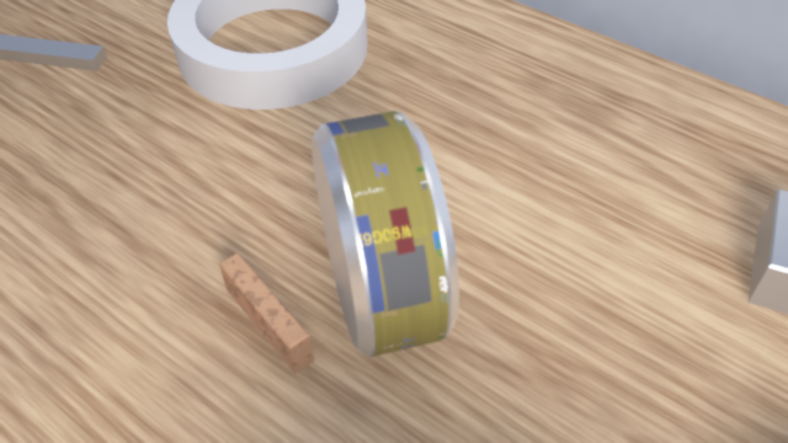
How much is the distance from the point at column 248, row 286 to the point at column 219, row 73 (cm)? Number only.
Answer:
13.3
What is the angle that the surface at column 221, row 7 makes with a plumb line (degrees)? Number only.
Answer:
0
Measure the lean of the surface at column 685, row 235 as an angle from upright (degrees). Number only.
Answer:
90
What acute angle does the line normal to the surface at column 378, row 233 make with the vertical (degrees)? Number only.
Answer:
38
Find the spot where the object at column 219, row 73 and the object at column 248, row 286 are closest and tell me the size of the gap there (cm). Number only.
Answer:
10.9
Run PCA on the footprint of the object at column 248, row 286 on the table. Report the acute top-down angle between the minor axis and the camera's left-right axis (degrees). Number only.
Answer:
38
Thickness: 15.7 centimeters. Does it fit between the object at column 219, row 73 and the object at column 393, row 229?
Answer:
nope
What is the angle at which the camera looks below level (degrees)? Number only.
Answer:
49
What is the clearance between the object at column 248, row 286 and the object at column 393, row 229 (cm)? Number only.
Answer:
1.5
